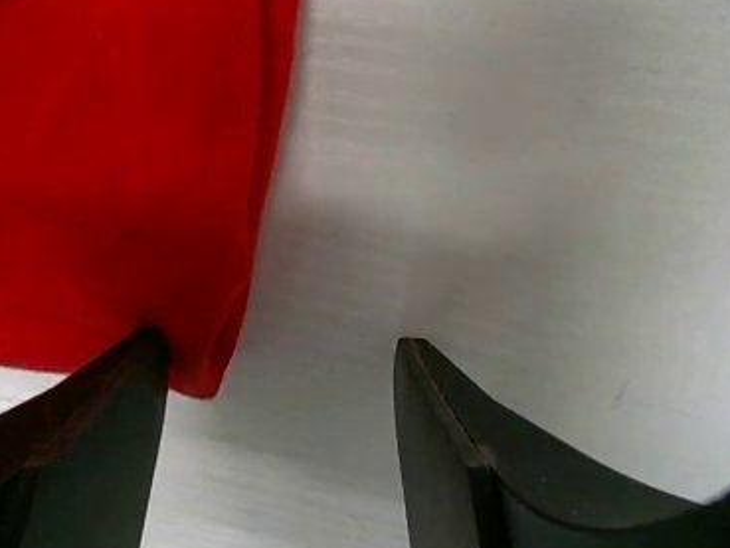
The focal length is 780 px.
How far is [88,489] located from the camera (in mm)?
105

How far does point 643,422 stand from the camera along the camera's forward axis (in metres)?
0.152

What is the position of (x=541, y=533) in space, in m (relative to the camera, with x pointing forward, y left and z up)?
(0.067, -0.015, -0.022)

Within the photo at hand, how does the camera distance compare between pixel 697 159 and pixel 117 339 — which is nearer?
pixel 697 159

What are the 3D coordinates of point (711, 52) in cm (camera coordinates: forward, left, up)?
(11.7, -5.1, 3.3)

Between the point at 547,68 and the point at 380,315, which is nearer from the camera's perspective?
the point at 547,68

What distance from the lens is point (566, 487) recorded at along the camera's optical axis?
0.265ft

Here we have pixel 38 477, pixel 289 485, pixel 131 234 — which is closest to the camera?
pixel 38 477

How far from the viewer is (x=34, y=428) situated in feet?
0.313

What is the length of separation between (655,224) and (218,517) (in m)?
0.121

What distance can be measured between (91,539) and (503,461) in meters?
0.059

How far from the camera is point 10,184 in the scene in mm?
138

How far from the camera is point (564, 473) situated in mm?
86

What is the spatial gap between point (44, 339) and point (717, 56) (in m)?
0.133

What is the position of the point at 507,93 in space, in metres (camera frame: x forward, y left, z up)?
(0.124, -0.022, 0.029)

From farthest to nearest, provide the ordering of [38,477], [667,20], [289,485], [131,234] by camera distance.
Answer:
[289,485] > [131,234] > [667,20] > [38,477]

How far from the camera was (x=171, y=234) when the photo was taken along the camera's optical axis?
139mm

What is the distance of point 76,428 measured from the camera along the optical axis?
99 mm

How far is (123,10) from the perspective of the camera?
0.399 feet

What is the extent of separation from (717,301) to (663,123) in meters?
0.034

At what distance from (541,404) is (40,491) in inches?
3.88

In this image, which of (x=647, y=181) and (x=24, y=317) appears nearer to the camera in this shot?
(x=647, y=181)

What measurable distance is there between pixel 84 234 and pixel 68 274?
1.0 centimetres
